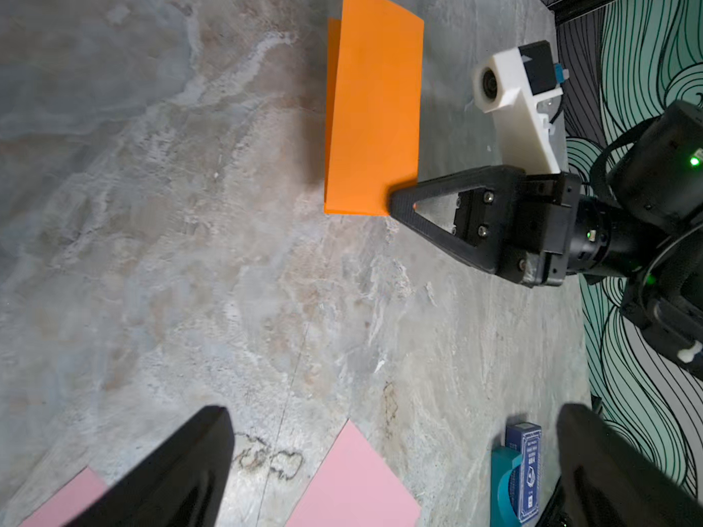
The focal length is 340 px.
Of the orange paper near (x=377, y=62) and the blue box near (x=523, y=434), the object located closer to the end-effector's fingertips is the orange paper.
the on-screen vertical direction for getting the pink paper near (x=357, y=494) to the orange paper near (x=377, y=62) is up
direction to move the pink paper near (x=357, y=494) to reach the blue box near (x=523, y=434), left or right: right
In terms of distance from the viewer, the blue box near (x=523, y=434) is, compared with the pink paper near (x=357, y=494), farther.
